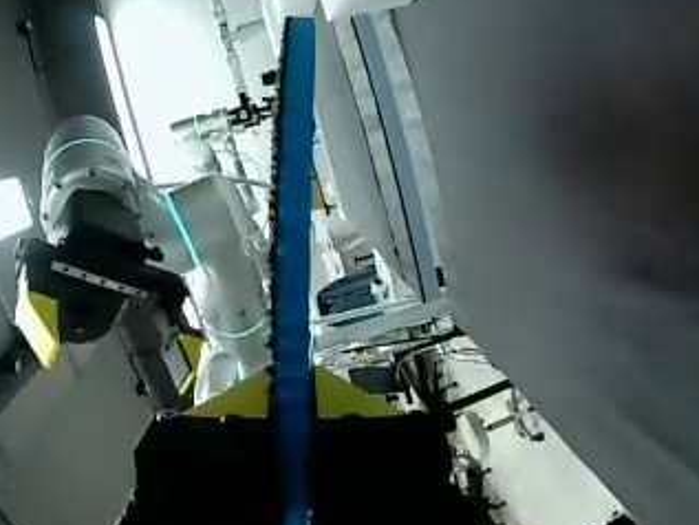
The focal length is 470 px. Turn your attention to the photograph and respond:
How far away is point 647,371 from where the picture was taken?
0.384m

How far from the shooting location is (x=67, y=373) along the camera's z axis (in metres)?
2.832

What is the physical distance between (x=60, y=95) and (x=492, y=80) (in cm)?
493.4

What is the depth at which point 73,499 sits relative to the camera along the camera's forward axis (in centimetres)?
296.6

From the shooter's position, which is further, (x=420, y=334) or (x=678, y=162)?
(x=420, y=334)

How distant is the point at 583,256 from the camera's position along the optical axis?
459mm

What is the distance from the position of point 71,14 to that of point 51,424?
4.091 m

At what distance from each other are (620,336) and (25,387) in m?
3.038

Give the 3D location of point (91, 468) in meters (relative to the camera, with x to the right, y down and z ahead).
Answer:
(-2.203, 1.938, 3.385)

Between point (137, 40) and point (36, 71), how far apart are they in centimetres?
119.8

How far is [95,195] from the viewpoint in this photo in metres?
0.341

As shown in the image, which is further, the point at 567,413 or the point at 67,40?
the point at 67,40

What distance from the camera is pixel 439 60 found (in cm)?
65.6

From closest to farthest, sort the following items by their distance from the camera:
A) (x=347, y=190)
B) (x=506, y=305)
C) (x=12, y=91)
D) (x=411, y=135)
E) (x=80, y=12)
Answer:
(x=506, y=305) < (x=411, y=135) < (x=347, y=190) < (x=12, y=91) < (x=80, y=12)

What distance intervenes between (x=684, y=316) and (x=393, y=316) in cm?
198.5

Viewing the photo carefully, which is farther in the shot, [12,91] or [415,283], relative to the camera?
[12,91]

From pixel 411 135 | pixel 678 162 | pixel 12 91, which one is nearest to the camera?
pixel 678 162

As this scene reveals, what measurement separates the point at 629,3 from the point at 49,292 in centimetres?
45.4

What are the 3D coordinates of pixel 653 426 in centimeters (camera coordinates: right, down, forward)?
(31.4, 17.8, 38.0)

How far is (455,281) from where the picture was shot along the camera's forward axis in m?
0.974

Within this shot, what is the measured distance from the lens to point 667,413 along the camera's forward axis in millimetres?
357

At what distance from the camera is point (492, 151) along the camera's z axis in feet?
1.967

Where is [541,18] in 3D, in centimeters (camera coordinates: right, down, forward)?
(19.4, -22.6, 37.7)
